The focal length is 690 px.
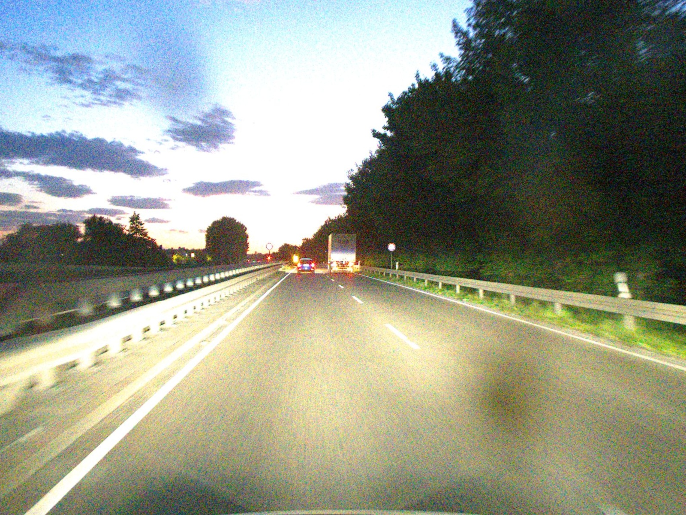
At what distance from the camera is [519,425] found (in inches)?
260

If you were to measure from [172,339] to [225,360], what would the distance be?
6.03 feet

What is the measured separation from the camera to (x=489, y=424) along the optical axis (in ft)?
21.8

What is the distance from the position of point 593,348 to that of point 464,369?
154 inches

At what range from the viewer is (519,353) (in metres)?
11.7

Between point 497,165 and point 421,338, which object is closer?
point 421,338

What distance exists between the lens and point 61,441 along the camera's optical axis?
533 centimetres

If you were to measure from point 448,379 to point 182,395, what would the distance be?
344cm

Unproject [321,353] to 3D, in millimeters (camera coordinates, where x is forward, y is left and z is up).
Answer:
(11269, 356, -1495)

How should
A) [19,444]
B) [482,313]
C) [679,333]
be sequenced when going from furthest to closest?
[482,313]
[679,333]
[19,444]

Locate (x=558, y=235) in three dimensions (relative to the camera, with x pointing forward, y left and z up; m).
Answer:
(22.91, -7.06, 0.70)

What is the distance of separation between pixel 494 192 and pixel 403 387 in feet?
65.4

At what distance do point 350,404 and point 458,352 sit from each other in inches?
186

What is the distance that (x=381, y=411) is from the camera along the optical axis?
23.3 feet

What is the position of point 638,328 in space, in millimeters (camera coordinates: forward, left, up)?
(14410, -6069, -1390)

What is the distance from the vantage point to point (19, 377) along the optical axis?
5.33m

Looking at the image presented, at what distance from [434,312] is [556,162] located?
7.34 meters

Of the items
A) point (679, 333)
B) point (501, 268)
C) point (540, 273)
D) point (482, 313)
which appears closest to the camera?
point (679, 333)

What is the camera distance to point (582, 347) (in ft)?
41.5

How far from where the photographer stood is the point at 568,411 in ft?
23.9

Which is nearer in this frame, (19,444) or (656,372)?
(19,444)

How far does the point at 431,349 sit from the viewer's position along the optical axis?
39.9 ft

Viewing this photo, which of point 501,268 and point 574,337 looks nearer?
point 574,337
